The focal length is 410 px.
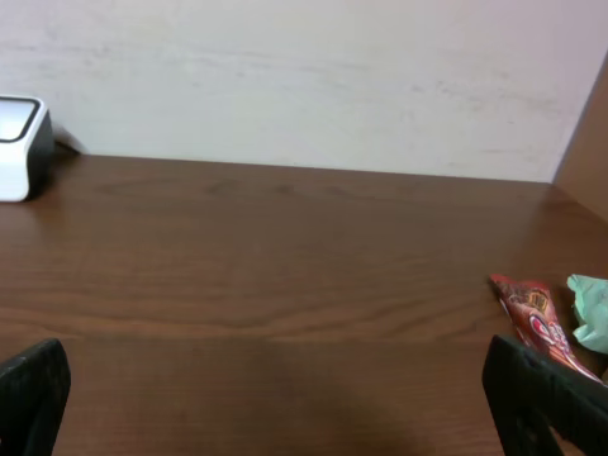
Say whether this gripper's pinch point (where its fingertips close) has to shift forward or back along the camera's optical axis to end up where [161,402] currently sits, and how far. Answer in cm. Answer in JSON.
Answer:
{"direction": "forward", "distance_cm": 16.4}

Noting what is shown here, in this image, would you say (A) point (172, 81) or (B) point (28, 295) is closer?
(B) point (28, 295)

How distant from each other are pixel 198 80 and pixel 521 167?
0.52 metres

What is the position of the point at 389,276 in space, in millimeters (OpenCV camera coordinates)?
(83, 48, 414)

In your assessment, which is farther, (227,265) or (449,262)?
(449,262)

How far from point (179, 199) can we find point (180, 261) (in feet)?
0.41

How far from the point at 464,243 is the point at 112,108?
479 mm

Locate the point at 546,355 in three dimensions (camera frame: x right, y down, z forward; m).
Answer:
(0.194, 0.102, 0.345)

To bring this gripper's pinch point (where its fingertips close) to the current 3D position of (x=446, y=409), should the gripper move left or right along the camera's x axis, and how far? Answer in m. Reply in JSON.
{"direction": "right", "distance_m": 0.106}

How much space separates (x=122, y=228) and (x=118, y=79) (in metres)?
0.22

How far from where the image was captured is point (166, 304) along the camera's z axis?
1.094ft

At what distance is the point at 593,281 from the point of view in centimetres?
40.5

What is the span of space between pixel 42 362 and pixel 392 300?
1.096 feet

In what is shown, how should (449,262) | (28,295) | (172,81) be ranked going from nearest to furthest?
(28,295) < (449,262) < (172,81)

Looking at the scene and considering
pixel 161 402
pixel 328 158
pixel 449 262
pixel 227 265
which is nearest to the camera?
pixel 161 402

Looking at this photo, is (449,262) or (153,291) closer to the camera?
(153,291)

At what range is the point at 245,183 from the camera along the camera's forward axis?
547mm

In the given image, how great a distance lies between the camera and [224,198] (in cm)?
50.4

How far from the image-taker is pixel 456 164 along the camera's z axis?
0.66m

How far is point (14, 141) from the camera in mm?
407

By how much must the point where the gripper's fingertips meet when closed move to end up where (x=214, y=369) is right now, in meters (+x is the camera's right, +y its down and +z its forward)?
(-0.055, 0.066, 0.193)

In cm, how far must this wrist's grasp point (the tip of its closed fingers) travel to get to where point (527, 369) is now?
5.3

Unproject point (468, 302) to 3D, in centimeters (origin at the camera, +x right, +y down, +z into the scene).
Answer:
(15.3, 7.0, 39.9)

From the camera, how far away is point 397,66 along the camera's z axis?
56.5cm

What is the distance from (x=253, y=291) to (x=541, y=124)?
540mm

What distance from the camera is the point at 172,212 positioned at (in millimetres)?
458

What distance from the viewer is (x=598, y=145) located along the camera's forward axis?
0.63m
